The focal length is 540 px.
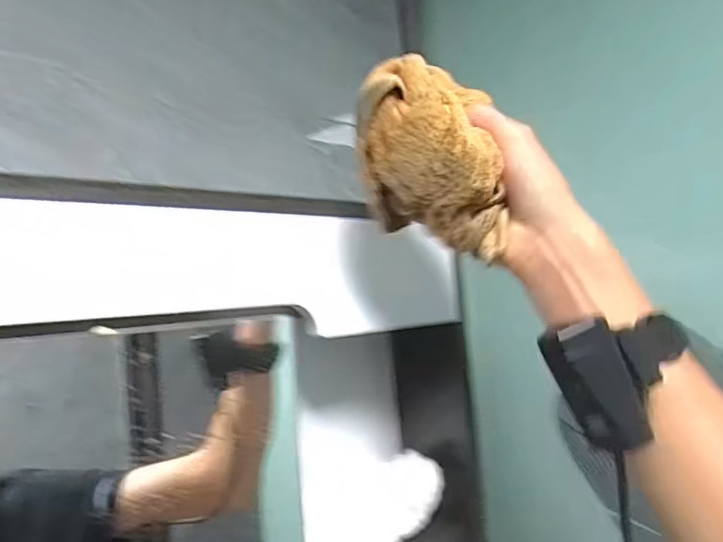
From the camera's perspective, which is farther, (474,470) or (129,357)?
(129,357)

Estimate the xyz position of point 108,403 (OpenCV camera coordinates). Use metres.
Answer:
(-0.744, 0.390, 1.597)

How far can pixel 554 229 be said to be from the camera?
13.24 inches

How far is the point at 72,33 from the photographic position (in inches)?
18.53

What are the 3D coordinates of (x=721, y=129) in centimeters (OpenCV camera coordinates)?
(76.9, -30.3, 115.9)

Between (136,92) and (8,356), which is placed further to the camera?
(8,356)

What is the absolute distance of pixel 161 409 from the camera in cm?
168.1

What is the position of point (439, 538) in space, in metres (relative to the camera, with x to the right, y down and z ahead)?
(0.081, 0.276, 0.561)

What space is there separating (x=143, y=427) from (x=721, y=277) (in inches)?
61.66

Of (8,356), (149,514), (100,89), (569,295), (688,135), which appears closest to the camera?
(569,295)

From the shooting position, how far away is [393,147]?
372 millimetres

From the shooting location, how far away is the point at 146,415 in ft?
5.435

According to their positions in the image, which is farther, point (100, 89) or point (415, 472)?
point (415, 472)

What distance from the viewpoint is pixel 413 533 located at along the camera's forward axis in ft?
1.753

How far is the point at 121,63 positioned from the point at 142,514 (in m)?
0.523

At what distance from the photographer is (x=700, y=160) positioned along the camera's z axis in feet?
3.965

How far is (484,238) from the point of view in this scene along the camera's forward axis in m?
0.354

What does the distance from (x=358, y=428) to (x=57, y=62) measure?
50.0cm

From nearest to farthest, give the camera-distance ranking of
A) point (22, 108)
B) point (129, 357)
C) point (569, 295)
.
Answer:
point (569, 295)
point (22, 108)
point (129, 357)

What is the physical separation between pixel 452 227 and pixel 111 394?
4.983 feet

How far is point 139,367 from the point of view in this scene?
64.62 inches

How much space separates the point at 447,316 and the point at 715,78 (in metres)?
1.037

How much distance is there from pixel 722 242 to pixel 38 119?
121.8 cm
